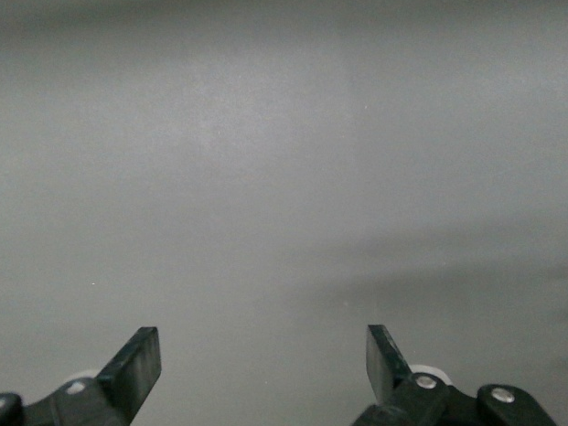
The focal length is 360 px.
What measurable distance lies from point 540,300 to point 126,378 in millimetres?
602

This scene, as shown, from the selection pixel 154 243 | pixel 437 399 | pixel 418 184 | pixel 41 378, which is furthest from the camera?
pixel 41 378

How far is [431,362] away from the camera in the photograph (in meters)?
0.548

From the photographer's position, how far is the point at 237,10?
0.497 metres

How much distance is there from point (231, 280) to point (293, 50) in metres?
0.350

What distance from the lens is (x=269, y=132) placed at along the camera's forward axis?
51.7cm

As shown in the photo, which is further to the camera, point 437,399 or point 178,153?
point 178,153

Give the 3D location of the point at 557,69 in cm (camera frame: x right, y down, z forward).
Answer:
(37.5, -19.6, 48.1)

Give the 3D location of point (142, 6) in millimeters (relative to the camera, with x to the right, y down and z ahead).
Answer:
(-202, -295, 505)

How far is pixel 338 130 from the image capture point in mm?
511

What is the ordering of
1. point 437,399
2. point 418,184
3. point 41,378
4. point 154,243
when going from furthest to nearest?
point 41,378 > point 154,243 > point 418,184 > point 437,399

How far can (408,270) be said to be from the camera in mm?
531

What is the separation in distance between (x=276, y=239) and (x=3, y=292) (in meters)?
0.460

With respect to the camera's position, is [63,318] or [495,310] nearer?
[495,310]

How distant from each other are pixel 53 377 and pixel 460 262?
687 mm

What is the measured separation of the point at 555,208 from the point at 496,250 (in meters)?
0.101

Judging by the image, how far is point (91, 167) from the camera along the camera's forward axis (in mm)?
541

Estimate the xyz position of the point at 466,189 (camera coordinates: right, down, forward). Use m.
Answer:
(0.266, -0.034, 0.510)

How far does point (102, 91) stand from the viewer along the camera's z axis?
52.5 cm

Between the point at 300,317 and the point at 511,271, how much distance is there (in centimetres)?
32.5

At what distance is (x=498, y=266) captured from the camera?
52.2 cm

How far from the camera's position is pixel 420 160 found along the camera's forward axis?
509 millimetres

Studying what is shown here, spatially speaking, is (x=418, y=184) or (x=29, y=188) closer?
(x=418, y=184)
